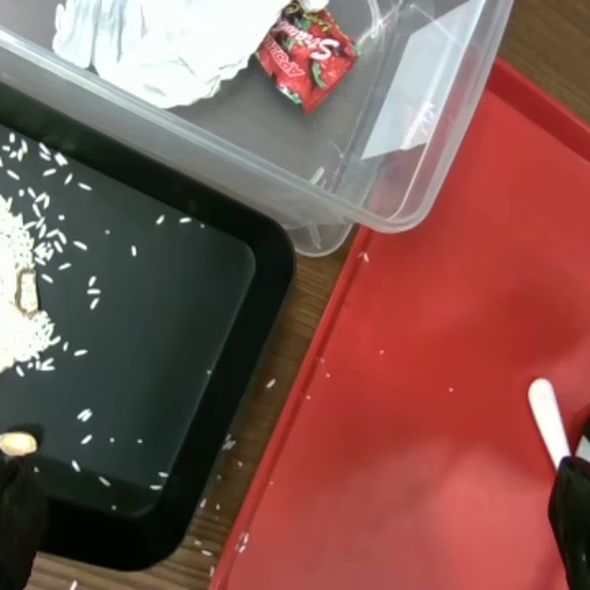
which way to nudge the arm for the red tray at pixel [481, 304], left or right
Right.
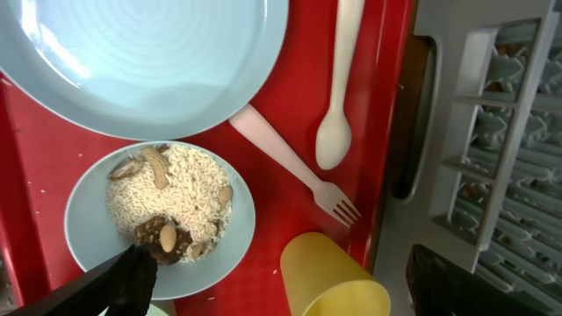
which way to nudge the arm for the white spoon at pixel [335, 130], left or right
Right.
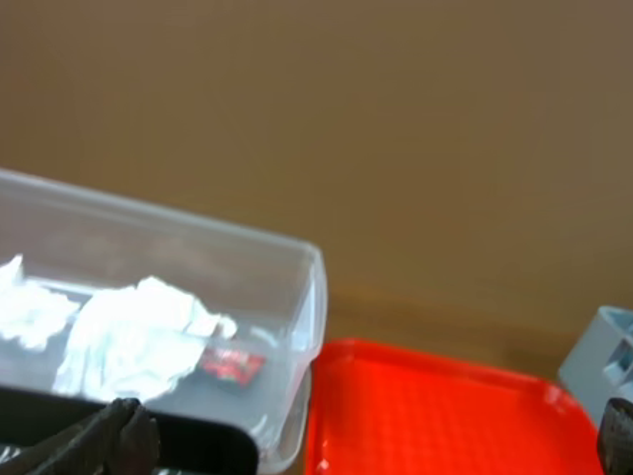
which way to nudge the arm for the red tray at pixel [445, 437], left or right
Right.
